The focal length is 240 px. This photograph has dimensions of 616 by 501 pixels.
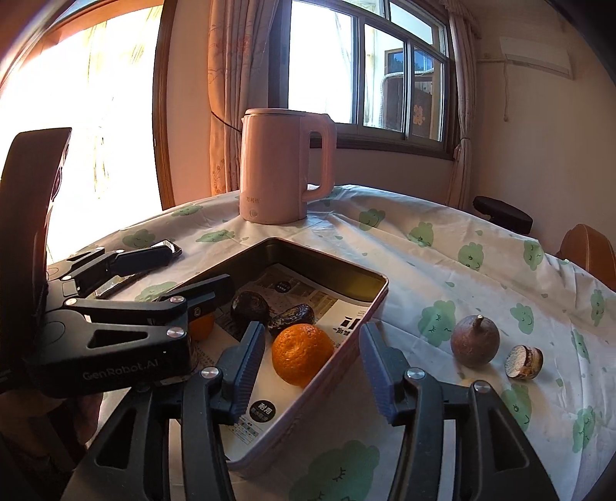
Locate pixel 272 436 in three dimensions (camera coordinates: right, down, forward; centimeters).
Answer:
(-1.9, 8.7, 9.6)

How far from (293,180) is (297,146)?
62 millimetres

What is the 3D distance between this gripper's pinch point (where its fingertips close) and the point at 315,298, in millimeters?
124

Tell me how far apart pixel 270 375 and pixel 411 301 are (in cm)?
17.3

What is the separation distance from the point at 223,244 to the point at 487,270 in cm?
42.4

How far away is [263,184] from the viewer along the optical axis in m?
0.400

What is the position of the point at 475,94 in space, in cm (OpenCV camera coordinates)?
(155.8, -161.6, 136.2)

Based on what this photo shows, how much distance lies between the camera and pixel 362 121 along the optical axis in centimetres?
128.7

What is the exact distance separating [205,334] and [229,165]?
2.914ft

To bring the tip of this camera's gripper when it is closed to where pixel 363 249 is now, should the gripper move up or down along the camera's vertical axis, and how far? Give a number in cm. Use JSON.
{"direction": "up", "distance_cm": 6.0}

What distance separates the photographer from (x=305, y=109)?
3.693 ft

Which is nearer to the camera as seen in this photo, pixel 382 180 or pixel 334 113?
pixel 334 113

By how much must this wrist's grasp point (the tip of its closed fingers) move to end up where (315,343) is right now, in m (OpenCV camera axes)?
(0.002, 0.015, 0.023)

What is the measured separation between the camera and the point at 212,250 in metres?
0.342

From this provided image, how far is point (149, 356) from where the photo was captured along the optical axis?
68 mm

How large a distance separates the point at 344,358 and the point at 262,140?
364mm

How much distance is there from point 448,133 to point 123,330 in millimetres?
2484

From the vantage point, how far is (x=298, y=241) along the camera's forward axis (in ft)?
1.204

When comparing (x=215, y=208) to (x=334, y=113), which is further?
(x=334, y=113)

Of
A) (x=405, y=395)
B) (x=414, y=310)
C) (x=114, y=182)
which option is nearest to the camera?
(x=405, y=395)

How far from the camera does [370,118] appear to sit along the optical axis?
136.7 centimetres

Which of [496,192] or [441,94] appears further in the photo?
[496,192]

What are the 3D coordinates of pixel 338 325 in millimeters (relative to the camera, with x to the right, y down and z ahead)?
(27, 57, 218)

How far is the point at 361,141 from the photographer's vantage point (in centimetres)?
127.4

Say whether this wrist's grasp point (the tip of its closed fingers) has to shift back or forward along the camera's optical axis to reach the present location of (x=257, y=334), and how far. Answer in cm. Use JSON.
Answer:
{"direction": "back", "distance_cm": 2.6}

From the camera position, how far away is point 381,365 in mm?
82

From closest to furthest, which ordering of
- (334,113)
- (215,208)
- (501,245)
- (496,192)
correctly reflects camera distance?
(501,245)
(215,208)
(334,113)
(496,192)
